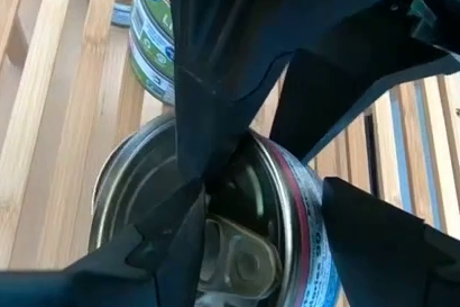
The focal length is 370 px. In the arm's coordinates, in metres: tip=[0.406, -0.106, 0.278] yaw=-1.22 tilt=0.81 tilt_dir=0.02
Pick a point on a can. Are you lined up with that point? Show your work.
Can: pixel (265, 196)
Going straight down, the gripper lands at: (260, 201)
Offset right in the picture ~ -0.001 m
Offset up in the picture ~ 0.000 m
Picture right, in the arm's axes = (cos(yaw), sin(yaw)) = (cos(-1.22), sin(-1.22)) = (0.344, -0.939)
Picture up, in the arm's axes = (-sin(yaw), cos(yaw)) = (0.939, 0.344)
Move = offset right * picture right + offset up * picture up = -0.001 * (0.344, -0.939) + 0.000 * (0.939, 0.344) = (0.000, 0.001) m
Goal = tip + move = (0.406, -0.106) + (0.000, 0.001) = (0.406, -0.105) m
Distance to move = sqrt(0.000**2 + 0.001**2) = 0.001 m
Lined up (within 0.02 m)? 0.001 < 0.02, so yes
